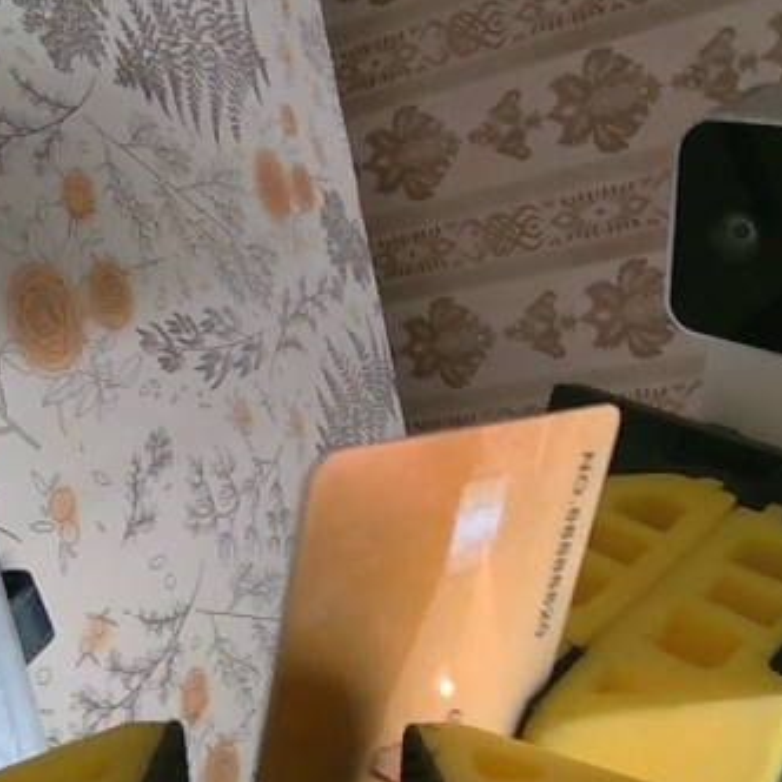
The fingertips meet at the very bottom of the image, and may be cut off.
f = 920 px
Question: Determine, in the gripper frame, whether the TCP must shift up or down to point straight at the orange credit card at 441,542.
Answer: up

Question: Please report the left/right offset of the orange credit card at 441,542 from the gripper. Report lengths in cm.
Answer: right 1.4

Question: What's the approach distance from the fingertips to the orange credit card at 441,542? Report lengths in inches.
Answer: 0.3

